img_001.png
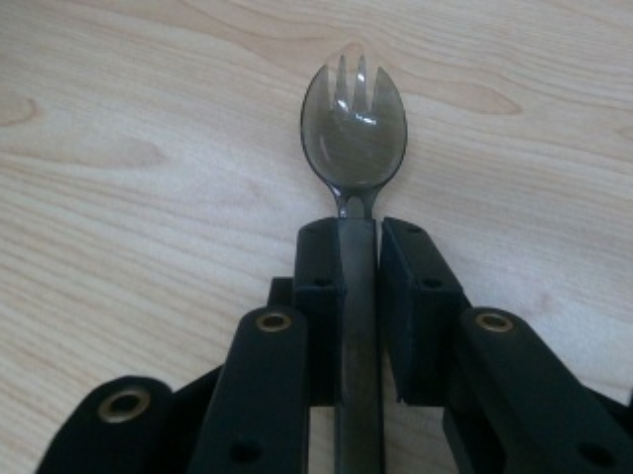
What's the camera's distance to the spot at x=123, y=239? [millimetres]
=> 124
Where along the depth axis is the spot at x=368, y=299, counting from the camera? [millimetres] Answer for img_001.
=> 91
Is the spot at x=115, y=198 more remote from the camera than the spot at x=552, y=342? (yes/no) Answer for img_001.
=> Yes.
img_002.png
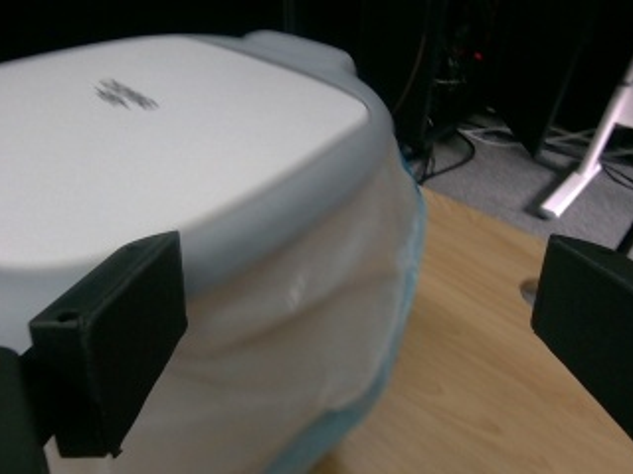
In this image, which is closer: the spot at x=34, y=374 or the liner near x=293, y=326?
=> spot at x=34, y=374
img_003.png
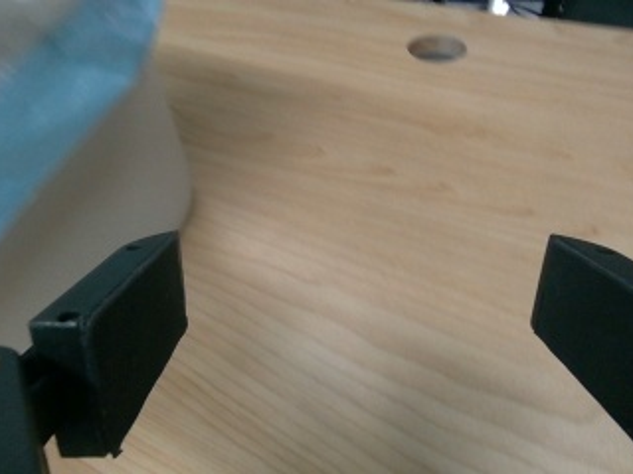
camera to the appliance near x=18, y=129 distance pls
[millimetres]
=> 129
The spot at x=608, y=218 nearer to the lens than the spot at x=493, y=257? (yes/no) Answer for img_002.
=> No.
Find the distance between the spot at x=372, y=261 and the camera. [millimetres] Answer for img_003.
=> 230
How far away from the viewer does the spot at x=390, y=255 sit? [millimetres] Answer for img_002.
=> 191
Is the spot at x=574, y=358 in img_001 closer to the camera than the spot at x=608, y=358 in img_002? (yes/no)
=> No.
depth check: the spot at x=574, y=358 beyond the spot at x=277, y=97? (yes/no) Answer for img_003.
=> No.
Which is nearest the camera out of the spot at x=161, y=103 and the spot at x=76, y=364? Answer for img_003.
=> spot at x=76, y=364
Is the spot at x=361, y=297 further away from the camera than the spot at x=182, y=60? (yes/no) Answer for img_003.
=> No.
